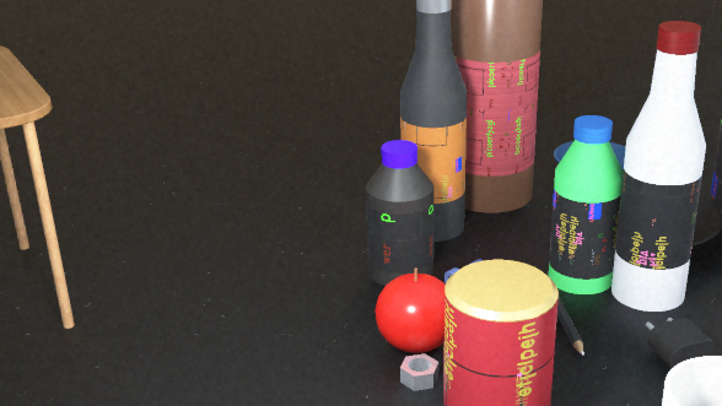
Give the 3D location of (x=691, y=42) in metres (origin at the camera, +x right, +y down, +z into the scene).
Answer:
(0.242, -0.117, 0.726)

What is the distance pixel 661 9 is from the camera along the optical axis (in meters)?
1.596

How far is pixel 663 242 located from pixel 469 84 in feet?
0.806

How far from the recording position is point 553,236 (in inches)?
33.00

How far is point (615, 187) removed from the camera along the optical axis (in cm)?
79.9

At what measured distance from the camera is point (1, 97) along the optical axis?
2.456 ft

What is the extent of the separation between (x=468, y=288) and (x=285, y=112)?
642mm

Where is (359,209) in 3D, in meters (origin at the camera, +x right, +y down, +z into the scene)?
(-0.002, 0.006, 0.995)

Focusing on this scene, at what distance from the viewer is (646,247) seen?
0.788 meters

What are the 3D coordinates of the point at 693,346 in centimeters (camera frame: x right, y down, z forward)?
(24.5, 10.6, 72.9)

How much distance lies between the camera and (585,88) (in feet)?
4.204

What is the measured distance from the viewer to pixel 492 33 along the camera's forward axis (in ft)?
2.944

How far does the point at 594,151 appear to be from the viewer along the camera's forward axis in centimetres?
79.3

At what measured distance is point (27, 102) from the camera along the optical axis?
0.737 metres
